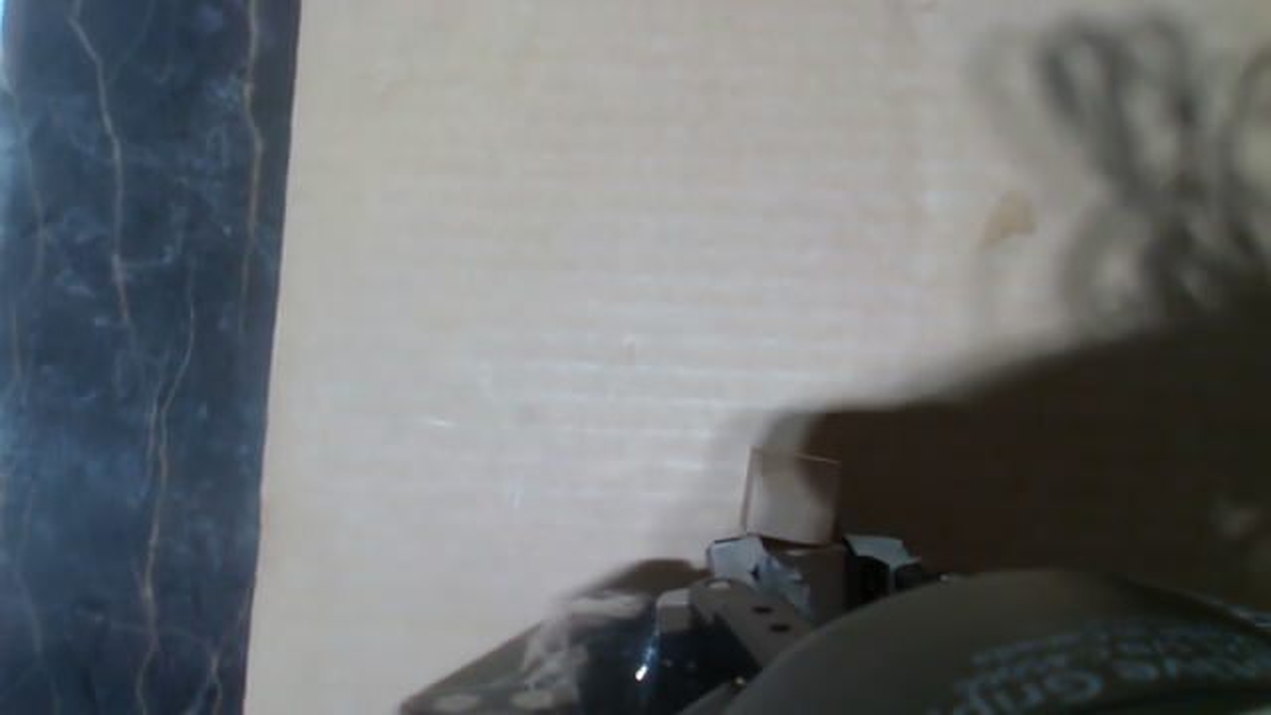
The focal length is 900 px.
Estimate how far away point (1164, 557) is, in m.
0.216
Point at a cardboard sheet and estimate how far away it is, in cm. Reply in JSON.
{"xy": [672, 217], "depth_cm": 23.3}
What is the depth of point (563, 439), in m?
0.227
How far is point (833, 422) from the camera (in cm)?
22.5
